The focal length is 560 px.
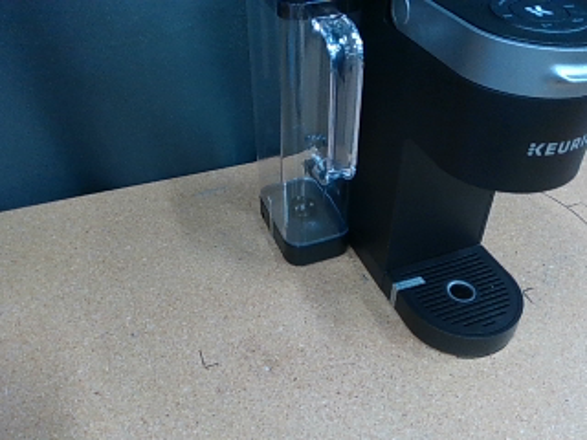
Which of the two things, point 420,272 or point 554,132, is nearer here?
point 554,132

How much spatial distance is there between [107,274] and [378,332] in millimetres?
298

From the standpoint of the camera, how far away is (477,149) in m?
0.398

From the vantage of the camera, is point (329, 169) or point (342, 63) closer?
point (342, 63)

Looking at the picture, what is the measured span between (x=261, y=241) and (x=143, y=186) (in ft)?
0.626

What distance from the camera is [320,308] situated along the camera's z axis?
0.577 m

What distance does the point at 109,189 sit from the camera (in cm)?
73.5

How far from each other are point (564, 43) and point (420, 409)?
315 mm

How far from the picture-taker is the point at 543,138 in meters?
0.379

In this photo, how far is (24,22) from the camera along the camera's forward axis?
0.586 meters

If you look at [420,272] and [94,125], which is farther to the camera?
[94,125]

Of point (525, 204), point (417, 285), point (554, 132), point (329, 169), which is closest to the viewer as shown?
point (554, 132)

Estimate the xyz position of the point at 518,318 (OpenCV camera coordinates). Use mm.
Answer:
(203, 93, 533)

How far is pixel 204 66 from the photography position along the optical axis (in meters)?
0.675

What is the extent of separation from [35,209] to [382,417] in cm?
48.4

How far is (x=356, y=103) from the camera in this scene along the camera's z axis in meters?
0.462

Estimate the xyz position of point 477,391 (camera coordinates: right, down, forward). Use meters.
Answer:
(0.157, 0.154, 0.506)

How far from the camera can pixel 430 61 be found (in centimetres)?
41.1

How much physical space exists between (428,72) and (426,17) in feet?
0.125

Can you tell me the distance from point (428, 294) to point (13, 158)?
502 millimetres

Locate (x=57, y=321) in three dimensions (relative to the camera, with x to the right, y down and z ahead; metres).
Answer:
(-0.244, 0.102, 0.563)

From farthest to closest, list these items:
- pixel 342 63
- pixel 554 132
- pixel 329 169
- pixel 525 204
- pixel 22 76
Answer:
pixel 525 204 → pixel 22 76 → pixel 329 169 → pixel 342 63 → pixel 554 132

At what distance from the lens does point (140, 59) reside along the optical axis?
25.40 inches
